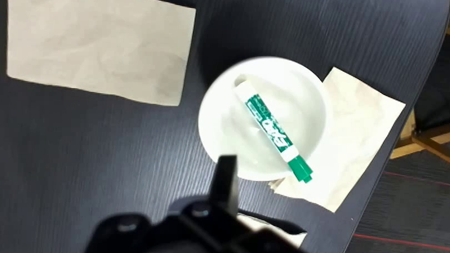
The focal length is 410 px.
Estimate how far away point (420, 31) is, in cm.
43.8
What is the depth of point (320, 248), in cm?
55.4
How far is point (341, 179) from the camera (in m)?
0.505
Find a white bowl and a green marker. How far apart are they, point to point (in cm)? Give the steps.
White bowl: at (287, 85), depth ≈ 42.7 cm
Green marker: at (245, 91), depth ≈ 42.2 cm
Offset across the image ≈ 4.4 cm
Depth offset = 42.7 − 42.2 = 0.5 cm
Distance = √(offset across the image² + depth offset²) = √(4.4² + 0.5²) = 4.4 cm
